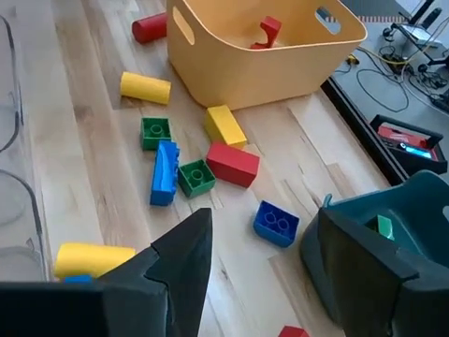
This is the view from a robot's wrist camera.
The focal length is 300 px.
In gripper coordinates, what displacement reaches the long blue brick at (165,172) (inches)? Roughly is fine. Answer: 3 to the left, then 2 down, then 8 forward
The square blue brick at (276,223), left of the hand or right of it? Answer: right
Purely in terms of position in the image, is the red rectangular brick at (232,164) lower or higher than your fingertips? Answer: higher
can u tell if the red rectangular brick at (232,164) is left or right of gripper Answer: left
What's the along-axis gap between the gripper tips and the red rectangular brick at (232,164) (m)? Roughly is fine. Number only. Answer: 0.23
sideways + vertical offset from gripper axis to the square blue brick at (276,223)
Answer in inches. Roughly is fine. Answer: 1 to the right, then 5 down
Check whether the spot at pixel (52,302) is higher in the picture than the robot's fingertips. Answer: nope
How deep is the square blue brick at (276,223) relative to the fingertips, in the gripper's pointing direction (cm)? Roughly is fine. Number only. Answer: 20
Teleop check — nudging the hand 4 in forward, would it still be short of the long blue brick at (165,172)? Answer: yep
